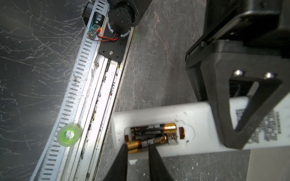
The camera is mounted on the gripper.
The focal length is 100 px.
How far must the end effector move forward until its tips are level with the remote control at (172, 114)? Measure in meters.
About 0.019 m, forward only.
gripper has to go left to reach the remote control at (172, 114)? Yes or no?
no
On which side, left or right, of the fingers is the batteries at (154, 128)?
Right!
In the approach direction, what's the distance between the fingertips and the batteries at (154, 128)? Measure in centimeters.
Around 1.3 cm to go.
